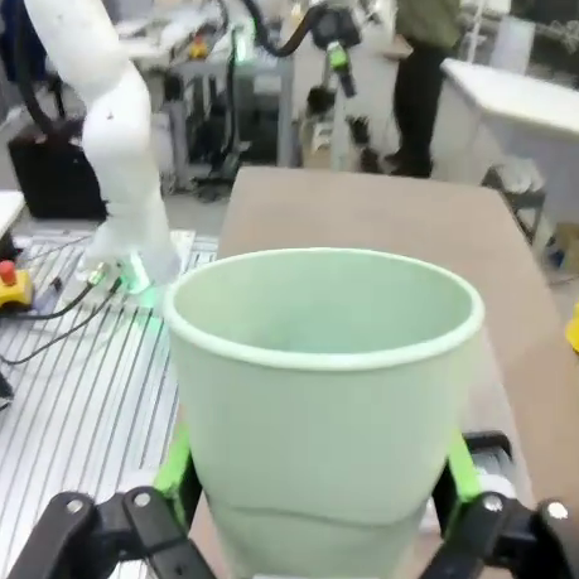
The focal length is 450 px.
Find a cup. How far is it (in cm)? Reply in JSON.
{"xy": [322, 397], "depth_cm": 7.4}
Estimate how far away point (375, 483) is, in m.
0.085
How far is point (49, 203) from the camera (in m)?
2.149
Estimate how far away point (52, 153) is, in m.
1.947
